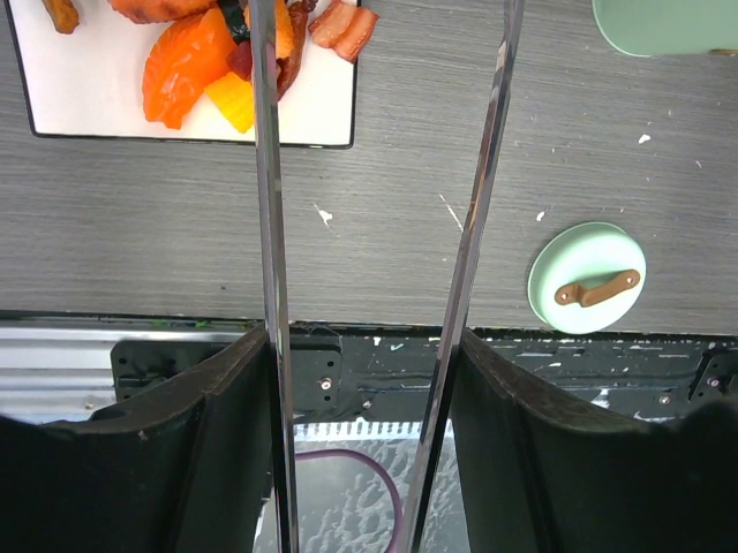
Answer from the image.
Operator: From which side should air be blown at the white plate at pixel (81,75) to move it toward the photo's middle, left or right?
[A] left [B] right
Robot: A
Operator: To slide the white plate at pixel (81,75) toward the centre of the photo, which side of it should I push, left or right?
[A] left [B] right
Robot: A
